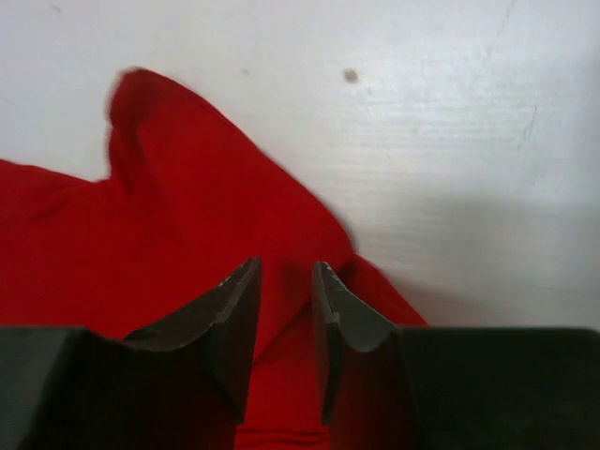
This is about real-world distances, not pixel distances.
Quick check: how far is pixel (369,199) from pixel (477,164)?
approximately 47 mm
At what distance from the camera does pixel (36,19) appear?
approximately 248 mm
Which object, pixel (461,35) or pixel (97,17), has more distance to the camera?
pixel (97,17)
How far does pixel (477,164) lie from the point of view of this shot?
approximately 149 mm
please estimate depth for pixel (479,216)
approximately 151 mm
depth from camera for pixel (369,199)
approximately 169 mm
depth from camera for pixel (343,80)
approximately 167 mm
